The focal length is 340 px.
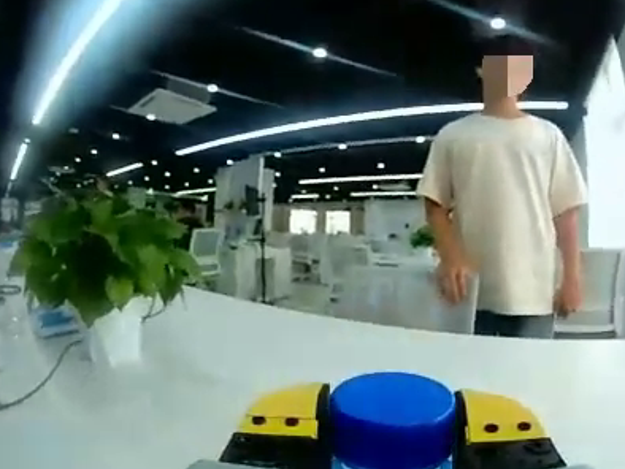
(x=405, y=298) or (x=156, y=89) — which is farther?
(x=156, y=89)

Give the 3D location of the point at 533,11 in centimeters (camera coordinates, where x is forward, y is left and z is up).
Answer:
(193.9, -176.2, 195.9)

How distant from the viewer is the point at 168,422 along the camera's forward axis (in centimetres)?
38.4

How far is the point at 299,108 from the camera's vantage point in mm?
4071

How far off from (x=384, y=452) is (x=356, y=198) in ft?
16.52

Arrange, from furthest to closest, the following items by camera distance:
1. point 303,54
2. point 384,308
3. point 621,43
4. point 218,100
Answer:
point 218,100 → point 303,54 → point 621,43 → point 384,308

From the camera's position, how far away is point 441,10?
86.81 inches

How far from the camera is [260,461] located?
0.222ft

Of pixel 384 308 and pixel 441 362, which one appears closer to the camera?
pixel 441 362

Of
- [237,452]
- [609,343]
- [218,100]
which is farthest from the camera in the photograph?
[218,100]

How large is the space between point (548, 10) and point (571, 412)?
3.11 metres

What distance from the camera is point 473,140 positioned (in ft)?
3.17

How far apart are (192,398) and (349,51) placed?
3.25m

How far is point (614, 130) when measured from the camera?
2.00 meters

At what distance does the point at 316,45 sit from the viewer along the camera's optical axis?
289.0 centimetres

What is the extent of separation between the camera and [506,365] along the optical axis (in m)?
0.55

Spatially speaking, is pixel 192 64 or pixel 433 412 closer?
pixel 433 412

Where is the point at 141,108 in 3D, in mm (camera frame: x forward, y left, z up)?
(3793, 2328, 1573)

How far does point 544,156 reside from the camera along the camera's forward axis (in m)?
0.86

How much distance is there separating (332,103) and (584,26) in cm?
298.7

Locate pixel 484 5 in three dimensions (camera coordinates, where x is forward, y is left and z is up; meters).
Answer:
(2.020, -1.292, 1.918)

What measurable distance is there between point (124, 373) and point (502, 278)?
1018mm

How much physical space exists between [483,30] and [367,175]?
2944 millimetres
